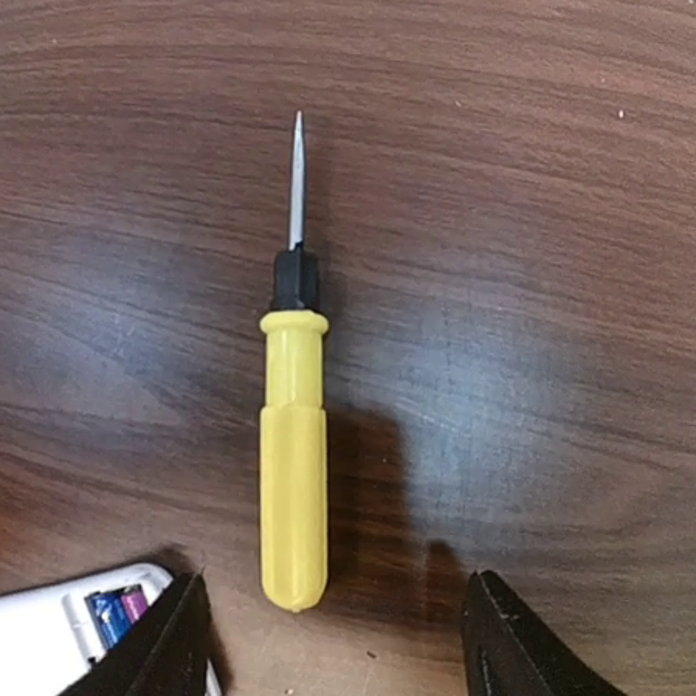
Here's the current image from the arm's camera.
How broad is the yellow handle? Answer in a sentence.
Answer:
I'd put it at 1.7 cm.
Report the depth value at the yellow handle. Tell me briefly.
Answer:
Approximately 13.4 cm.
